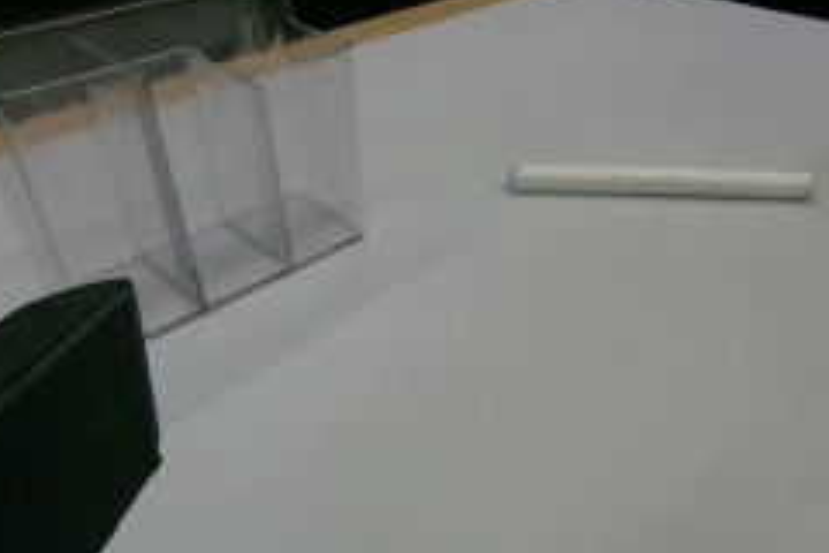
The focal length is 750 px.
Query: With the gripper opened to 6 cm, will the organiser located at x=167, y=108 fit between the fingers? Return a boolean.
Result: false
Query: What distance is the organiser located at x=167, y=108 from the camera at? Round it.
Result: 25 cm
